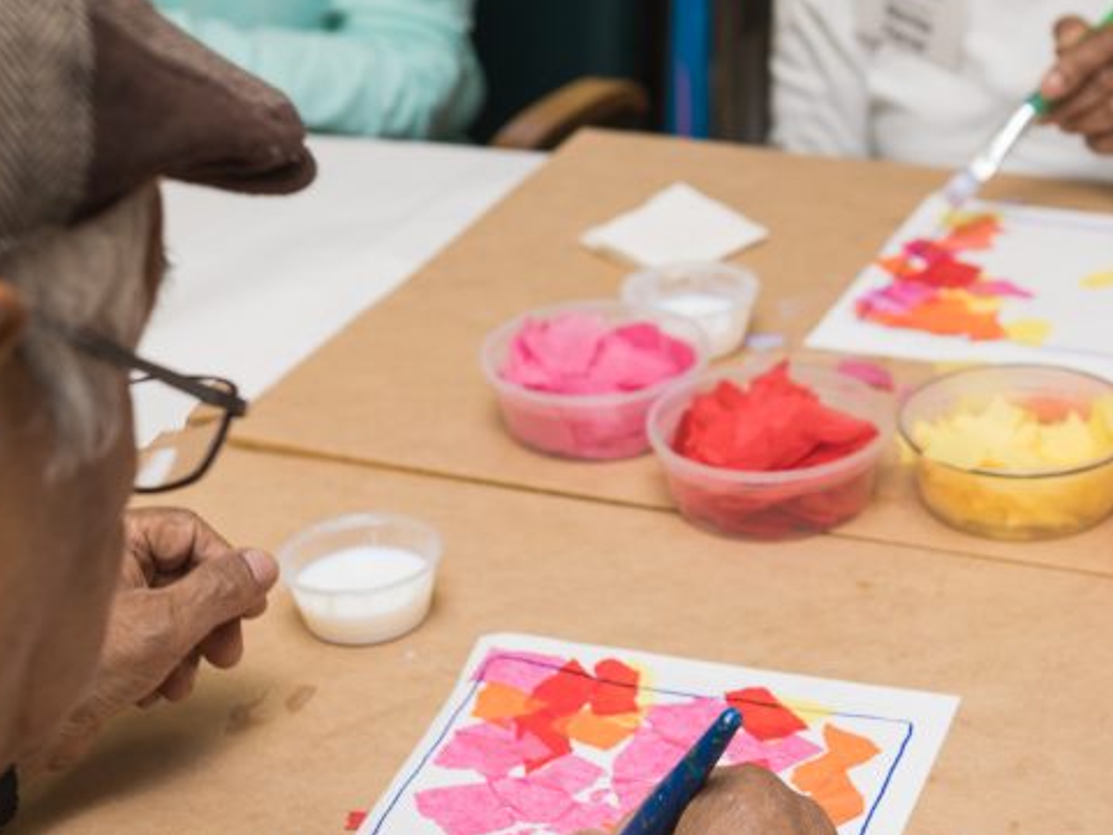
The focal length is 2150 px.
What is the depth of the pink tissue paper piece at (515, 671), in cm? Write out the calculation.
Edges: (484, 663), (555, 676)
True size ≈ 4.2 cm
Size in the image = √((555 - 484)² + (676 - 663)²) = 72 px
Distance = focal length × true size / size in the image = 2150 × 4.2 / 72 = 125.4 cm
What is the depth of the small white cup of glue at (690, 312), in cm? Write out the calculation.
Edges: (620, 297), (758, 297)
True size ≈ 10.5 cm
Size in the image = 758 - 620 = 138 px
Distance = focal length × true size / size in the image = 2150 × 10.5 / 138 = 163.6 cm
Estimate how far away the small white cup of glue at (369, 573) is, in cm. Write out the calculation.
Edges: (280, 580), (438, 580)
True size ≈ 9.6 cm
Size in the image = 438 - 280 = 158 px
Distance = focal length × true size / size in the image = 2150 × 9.6 / 158 = 130.6 cm
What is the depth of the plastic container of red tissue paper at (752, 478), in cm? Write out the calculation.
Edges: (647, 433), (889, 433)
True size ≈ 15.5 cm
Size in the image = 889 - 647 = 242 px
Distance = focal length × true size / size in the image = 2150 × 15.5 / 242 = 137.7 cm
